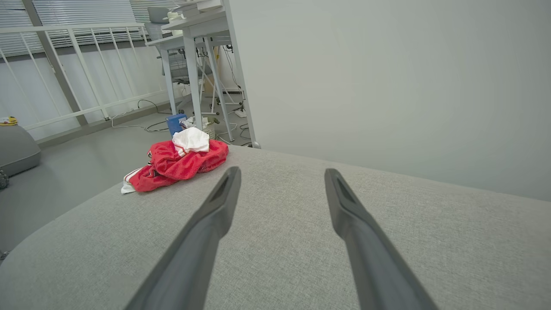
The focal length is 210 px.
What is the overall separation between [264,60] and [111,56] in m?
2.69

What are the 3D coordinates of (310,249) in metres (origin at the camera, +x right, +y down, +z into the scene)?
(0.041, 0.111, 0.244)

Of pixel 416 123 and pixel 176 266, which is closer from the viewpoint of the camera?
pixel 176 266

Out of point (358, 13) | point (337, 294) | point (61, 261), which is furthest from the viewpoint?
point (358, 13)

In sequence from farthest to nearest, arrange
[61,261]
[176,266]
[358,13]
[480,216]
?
1. [358,13]
2. [61,261]
3. [480,216]
4. [176,266]

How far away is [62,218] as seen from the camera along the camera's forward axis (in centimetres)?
39.8

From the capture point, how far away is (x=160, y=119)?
259.5cm

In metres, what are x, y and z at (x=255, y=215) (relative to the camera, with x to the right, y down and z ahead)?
(-0.028, 0.089, 0.309)

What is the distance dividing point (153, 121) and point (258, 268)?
109.25 inches

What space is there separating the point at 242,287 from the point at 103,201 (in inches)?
14.77

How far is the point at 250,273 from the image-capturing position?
230mm

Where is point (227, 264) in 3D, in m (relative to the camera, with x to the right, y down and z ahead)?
(-0.055, 0.128, 0.245)

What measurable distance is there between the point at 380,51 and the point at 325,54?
13.4 cm

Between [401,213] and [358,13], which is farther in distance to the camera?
[358,13]

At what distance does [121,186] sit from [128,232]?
0.652ft

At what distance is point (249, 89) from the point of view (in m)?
0.78

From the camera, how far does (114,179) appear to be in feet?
4.49

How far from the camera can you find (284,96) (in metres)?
0.69

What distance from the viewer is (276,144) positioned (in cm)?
82.0

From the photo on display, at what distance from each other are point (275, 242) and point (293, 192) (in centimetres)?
10.1

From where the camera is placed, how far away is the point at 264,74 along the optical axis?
0.70 metres

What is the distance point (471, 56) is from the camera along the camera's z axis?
385 millimetres

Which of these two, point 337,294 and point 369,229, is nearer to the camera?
point 369,229
